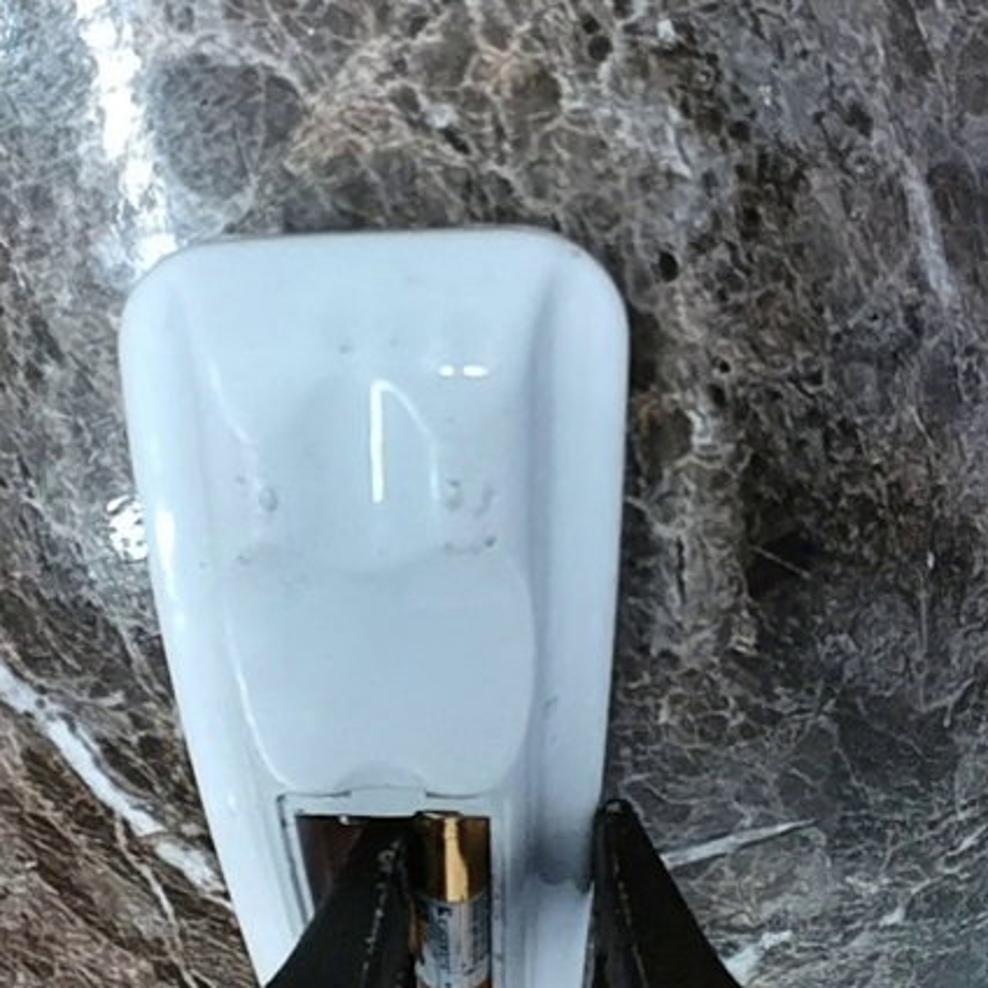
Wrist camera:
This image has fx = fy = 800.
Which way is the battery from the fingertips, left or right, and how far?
Estimate: 0.5 centimetres left.
